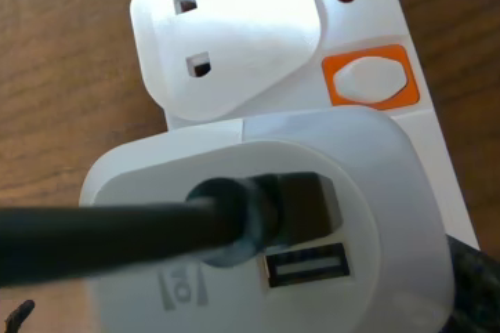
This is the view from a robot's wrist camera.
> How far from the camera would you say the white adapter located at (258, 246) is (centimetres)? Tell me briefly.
Roughly 4.3 centimeters.
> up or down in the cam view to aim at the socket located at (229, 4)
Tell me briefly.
Up in the wrist-cam view.
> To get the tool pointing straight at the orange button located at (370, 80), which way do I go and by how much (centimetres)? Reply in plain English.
Needs 4.5 centimeters to the right and 3.6 centimeters up to point at the orange button located at (370, 80).
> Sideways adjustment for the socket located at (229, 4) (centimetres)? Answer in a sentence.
It comes to 1.1 centimeters to the right.
